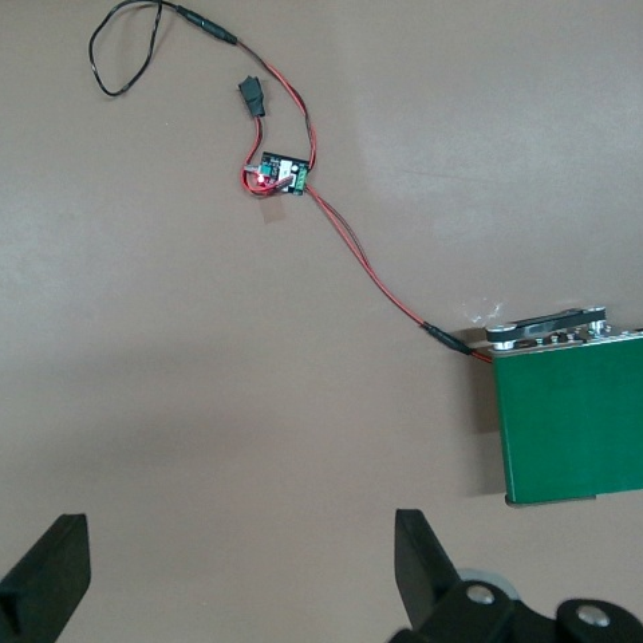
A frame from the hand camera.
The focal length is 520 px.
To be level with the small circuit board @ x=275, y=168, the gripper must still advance 385 millimetres.
